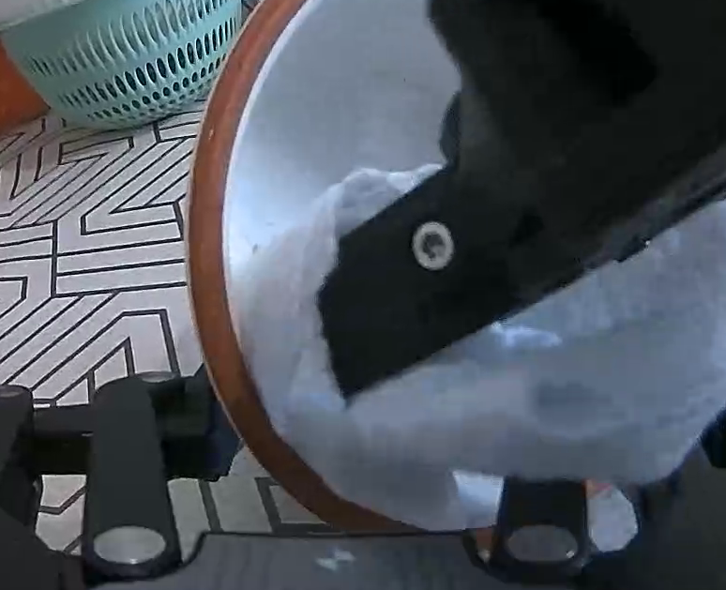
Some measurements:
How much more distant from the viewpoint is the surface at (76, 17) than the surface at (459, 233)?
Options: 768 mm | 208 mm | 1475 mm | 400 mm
208 mm
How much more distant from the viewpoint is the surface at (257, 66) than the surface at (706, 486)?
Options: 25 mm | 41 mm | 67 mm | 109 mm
25 mm
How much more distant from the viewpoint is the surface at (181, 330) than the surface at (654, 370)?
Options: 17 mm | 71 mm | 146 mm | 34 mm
146 mm
